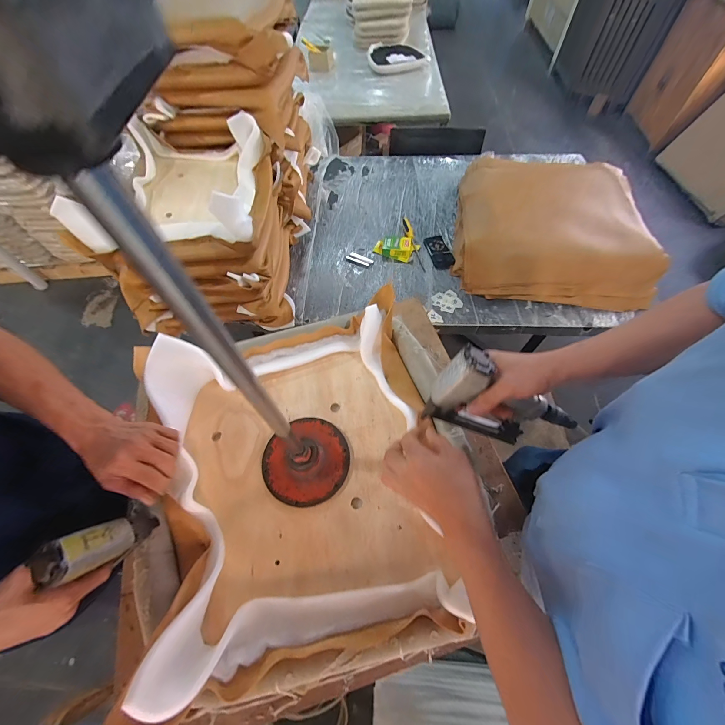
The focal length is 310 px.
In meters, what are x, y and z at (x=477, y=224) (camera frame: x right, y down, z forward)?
(0.398, -0.474, 1.073)

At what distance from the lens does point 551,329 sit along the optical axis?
3.560 feet

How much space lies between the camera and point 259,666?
1.305 feet

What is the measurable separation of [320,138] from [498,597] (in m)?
2.46

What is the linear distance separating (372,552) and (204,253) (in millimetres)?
844

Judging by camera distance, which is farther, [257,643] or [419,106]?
[419,106]

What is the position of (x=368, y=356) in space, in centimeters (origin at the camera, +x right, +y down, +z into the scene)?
(1.2, -1.3, 62.0)

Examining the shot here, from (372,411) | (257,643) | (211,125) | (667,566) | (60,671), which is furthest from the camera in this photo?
(60,671)

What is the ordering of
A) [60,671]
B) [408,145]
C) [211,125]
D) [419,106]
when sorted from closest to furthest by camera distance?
[211,125]
[60,671]
[408,145]
[419,106]

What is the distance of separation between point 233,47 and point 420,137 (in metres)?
1.03

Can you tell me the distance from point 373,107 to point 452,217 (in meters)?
1.44

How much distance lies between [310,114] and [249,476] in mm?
2332

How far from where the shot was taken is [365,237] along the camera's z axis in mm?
1327

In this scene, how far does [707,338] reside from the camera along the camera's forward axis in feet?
0.75

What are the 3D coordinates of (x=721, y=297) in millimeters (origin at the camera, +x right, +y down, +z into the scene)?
(347, -63, 301)

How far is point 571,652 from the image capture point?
0.26m

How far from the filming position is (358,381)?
0.61 m

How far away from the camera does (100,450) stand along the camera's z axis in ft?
1.29

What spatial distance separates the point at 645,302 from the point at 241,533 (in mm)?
1348

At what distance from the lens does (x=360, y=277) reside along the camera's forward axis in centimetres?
121.6

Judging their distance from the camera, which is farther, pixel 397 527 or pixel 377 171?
pixel 377 171

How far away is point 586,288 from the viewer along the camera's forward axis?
1.06 meters

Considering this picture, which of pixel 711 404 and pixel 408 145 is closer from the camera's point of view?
pixel 711 404
